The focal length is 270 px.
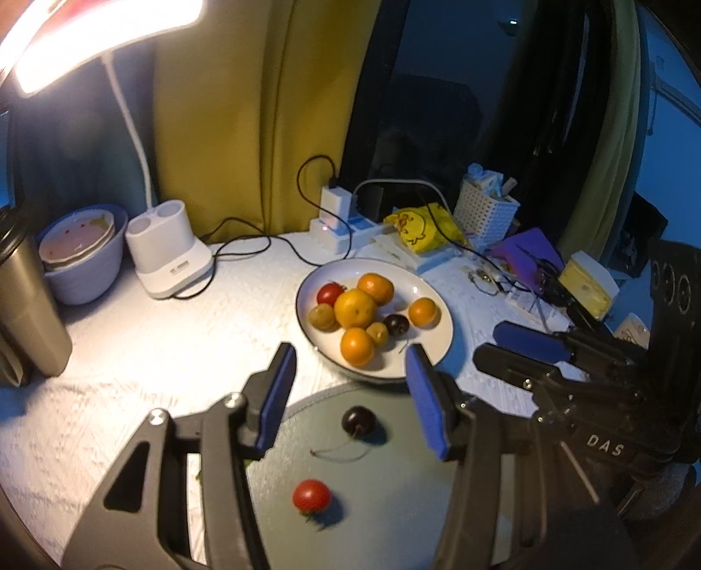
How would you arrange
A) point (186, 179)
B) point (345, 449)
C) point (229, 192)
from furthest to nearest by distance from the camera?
point (229, 192) → point (186, 179) → point (345, 449)

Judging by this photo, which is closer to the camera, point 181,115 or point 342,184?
point 181,115

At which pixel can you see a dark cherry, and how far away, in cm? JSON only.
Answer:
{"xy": [397, 325], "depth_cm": 27.7}

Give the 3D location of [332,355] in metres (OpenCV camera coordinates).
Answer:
(-0.015, 0.069, 0.251)

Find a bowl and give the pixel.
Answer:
[83,263]

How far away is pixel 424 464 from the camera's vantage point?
0.612 ft

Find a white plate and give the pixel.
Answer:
(432,351)

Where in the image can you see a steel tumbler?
[26, 298]

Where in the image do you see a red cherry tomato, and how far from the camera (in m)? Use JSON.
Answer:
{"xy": [330, 293], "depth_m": 0.292}

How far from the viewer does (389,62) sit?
0.340 m

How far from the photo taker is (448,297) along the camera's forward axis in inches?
14.55

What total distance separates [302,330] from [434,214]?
321mm

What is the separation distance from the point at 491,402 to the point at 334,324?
198mm

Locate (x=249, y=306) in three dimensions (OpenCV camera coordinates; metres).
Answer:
(-0.114, 0.027, 0.293)

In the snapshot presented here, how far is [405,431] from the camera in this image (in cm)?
21.0

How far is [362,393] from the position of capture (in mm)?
235

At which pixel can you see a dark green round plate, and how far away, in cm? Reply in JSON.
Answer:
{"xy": [394, 504], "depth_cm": 15.6}

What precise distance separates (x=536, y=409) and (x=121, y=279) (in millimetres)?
557

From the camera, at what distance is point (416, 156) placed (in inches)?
21.99

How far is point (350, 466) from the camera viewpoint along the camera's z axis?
17.9cm

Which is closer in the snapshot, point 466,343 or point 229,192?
point 466,343

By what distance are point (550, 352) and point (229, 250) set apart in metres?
0.396

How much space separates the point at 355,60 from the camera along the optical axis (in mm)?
241
